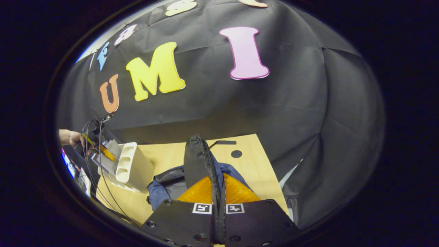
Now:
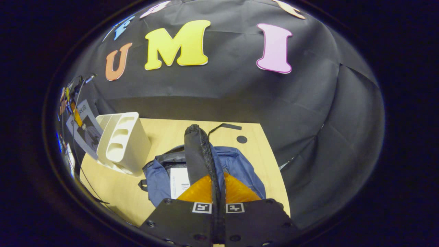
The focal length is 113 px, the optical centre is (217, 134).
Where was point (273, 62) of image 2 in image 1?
[247, 69]
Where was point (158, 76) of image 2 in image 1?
[148, 106]
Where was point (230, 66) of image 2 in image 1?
[207, 85]
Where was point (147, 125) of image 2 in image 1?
[150, 151]
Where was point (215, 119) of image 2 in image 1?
[210, 138]
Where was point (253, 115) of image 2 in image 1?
[248, 126]
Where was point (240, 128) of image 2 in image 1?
[235, 142]
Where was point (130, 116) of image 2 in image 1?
[130, 146]
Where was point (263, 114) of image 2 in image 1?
[255, 124]
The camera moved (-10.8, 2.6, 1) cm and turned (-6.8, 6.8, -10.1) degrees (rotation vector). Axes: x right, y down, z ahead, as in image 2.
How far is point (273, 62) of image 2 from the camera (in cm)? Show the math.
Match in image 1: (247, 69)
Lens distortion: too large to triangulate
Depth by eye ≈ 36.5 cm
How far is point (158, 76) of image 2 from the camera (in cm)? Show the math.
Match in image 1: (148, 106)
Lens distortion: too large to triangulate
Depth by eye ≈ 47.1 cm
